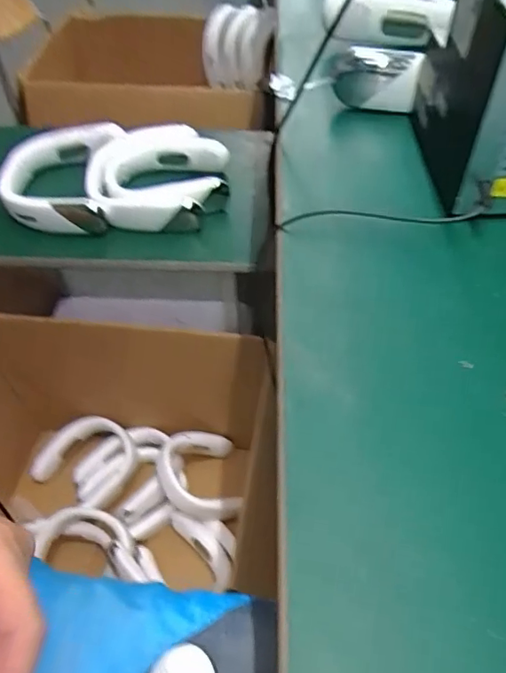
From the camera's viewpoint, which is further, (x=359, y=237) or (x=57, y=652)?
(x=359, y=237)

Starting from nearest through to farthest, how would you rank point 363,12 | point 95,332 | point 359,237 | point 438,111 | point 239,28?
point 359,237 → point 438,111 → point 363,12 → point 95,332 → point 239,28

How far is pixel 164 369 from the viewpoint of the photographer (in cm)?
101.6

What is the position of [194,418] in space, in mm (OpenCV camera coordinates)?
(-125, 193, 1114)

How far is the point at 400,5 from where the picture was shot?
723 mm

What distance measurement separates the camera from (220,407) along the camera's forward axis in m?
1.05

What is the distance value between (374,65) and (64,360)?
0.74 meters

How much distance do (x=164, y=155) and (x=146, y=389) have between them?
0.43 meters

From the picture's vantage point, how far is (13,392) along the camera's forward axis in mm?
1141

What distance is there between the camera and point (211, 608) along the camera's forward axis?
14.72 inches

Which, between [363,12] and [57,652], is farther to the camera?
[363,12]

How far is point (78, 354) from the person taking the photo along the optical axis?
104.1cm

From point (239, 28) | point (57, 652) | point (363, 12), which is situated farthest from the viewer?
point (239, 28)

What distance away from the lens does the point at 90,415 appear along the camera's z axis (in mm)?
1180

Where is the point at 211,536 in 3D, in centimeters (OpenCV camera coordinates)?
(-8.7, 42.3, 102.1)

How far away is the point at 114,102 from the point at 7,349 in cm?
74.0

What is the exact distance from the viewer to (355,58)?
2.049 feet

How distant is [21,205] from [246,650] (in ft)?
2.63

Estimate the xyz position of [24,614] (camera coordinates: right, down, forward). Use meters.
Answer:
(-0.101, 0.124, 0.212)

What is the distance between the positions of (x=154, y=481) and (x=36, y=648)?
0.86 meters

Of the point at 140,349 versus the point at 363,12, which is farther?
the point at 140,349

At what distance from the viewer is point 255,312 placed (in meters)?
1.37

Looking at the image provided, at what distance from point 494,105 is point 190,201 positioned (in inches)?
21.68
